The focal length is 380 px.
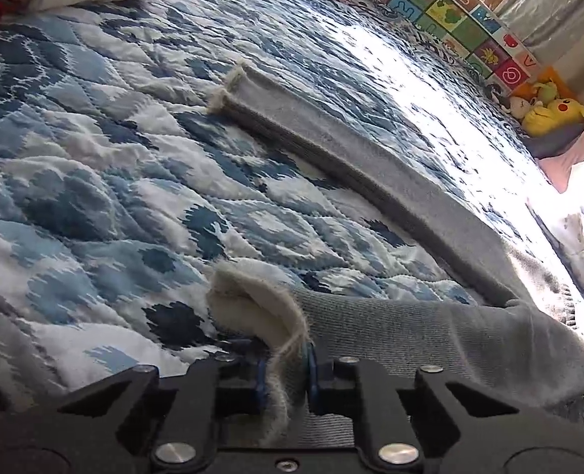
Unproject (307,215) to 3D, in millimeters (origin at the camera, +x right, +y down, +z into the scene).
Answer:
(10, -14, 246)

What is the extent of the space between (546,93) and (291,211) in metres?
2.170

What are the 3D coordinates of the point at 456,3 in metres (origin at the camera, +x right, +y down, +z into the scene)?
(0.811, -1.164, 1.472)

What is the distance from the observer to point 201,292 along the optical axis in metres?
0.164

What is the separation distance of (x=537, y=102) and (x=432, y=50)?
2.229ft

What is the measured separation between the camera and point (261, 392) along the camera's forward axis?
9.6 cm

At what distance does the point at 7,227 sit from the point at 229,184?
13.0 centimetres

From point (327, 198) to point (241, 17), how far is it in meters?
0.350

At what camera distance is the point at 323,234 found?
241 millimetres

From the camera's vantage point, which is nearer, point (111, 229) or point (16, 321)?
point (16, 321)

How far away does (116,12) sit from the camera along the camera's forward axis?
0.288 meters

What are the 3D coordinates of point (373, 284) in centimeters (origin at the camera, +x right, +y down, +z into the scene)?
(5.2, 3.0, 23.8)

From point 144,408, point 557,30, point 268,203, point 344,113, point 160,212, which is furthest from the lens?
point 557,30

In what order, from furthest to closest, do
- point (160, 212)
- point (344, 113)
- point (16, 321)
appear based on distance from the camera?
point (344, 113) > point (160, 212) > point (16, 321)

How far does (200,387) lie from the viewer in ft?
0.275

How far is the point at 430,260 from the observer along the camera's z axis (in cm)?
29.8

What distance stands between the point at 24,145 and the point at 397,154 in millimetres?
362

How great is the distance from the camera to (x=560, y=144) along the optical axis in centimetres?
145.1

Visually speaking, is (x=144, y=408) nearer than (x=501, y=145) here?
Yes

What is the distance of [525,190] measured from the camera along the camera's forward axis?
0.800 meters

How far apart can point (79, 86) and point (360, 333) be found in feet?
0.732

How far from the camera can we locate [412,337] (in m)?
0.180

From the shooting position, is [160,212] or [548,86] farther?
[548,86]
